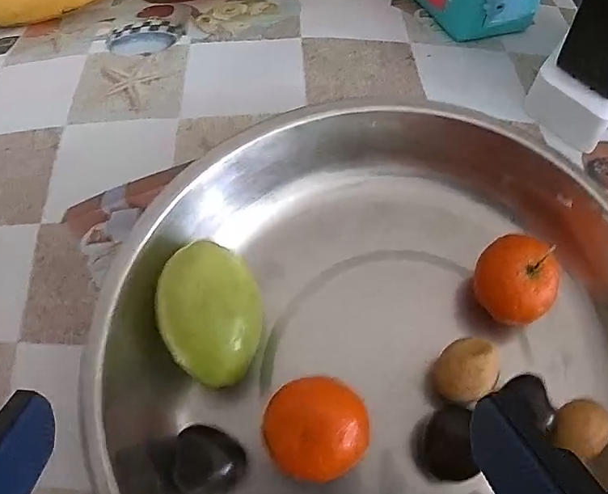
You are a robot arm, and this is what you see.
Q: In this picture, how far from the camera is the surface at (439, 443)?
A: 16.0 cm
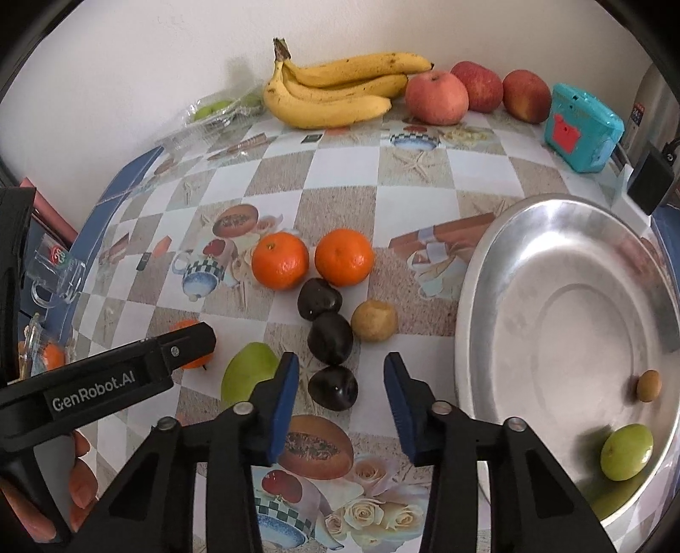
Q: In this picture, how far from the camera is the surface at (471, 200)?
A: 18.1 cm
